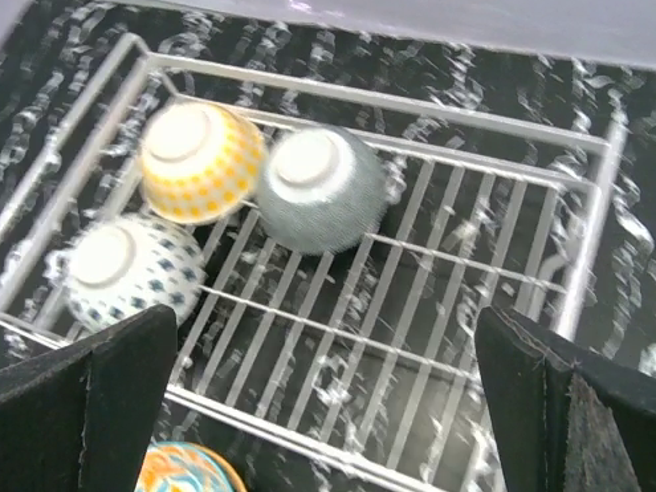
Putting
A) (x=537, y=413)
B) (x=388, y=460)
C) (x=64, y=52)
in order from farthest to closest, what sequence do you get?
(x=64, y=52), (x=388, y=460), (x=537, y=413)

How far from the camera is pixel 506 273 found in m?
0.43

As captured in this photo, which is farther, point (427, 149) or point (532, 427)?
point (427, 149)

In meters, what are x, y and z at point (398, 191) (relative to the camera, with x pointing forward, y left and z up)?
(0.491, -0.067, 0.051)

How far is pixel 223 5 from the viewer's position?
2.106 ft

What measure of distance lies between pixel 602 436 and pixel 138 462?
99 millimetres

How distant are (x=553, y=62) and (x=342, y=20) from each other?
236 mm

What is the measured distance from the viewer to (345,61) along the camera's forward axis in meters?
0.57

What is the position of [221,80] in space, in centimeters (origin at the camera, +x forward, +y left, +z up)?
(59.8, 11.9, 18.7)

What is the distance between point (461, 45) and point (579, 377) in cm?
53.1

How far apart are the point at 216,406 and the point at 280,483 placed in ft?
0.27

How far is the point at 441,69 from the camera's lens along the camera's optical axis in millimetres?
542

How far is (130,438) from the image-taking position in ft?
0.38

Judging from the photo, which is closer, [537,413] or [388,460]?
[537,413]

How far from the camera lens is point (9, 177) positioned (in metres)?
0.60

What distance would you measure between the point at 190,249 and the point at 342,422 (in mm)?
189

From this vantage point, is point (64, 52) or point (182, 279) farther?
point (64, 52)

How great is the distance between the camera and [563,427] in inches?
3.56

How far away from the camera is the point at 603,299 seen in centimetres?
41.2

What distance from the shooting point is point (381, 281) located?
45.9 cm

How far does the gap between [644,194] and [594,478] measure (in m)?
0.44

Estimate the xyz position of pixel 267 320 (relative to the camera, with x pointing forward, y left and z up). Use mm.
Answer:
(467, 54, -66)

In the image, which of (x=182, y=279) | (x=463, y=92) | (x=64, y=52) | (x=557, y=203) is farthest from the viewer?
(x=64, y=52)
